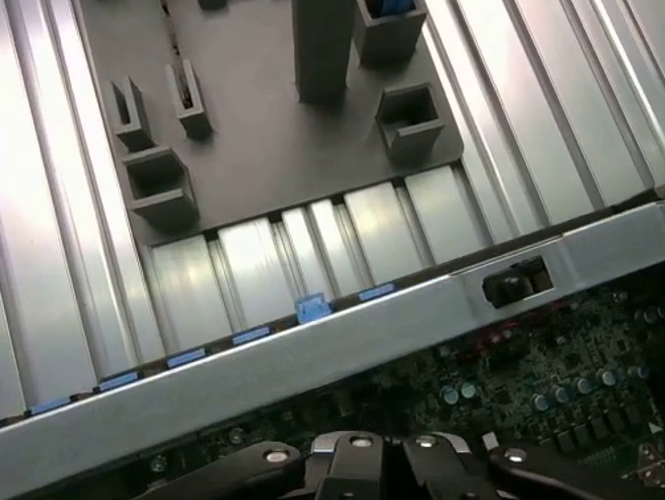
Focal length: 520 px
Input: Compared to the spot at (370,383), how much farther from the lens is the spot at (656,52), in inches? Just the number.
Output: 2.6
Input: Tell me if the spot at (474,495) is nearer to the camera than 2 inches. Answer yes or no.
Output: No.
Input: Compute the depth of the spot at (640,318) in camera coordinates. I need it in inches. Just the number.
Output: 11.6
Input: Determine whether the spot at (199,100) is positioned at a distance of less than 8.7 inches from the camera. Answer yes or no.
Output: No.
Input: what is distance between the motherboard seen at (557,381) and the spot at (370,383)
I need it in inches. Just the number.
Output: 4.1
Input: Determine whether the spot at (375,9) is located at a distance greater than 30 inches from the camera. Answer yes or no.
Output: No.
